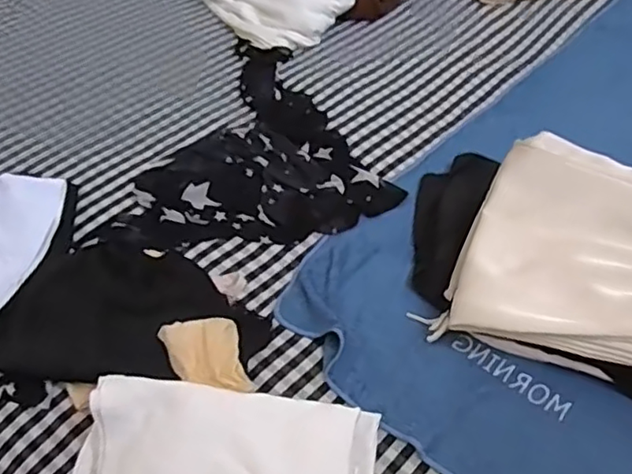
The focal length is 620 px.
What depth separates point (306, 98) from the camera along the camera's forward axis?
1.106 metres

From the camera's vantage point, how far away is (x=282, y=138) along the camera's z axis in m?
0.979

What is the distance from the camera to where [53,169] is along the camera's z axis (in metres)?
1.016

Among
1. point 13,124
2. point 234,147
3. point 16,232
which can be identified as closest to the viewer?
point 16,232

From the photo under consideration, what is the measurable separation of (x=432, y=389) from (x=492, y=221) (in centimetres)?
23.0

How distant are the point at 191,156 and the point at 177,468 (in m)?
0.521

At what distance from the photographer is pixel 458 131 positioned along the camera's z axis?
1036 mm

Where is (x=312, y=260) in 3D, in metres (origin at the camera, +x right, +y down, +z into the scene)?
(-0.004, 0.033, 0.858)

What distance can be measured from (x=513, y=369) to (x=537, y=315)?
0.253 feet

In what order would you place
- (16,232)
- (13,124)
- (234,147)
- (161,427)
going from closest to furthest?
(161,427) < (16,232) < (234,147) < (13,124)

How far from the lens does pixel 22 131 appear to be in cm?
114.0

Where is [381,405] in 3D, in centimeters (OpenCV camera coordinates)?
(7.7, 19.6, 69.8)

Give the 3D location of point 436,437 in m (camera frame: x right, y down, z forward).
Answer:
(0.135, 0.224, 0.663)

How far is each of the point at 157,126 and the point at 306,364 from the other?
1.846ft

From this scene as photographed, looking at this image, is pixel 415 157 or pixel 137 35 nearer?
pixel 415 157

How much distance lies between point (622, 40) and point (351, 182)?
0.654 m

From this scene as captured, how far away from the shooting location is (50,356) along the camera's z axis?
74.2cm

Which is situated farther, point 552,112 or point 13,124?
point 13,124

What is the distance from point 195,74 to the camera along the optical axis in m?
1.209

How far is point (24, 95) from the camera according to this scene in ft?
3.982

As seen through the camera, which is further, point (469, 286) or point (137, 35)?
point (137, 35)

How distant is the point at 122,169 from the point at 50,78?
0.378m

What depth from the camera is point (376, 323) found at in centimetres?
77.1
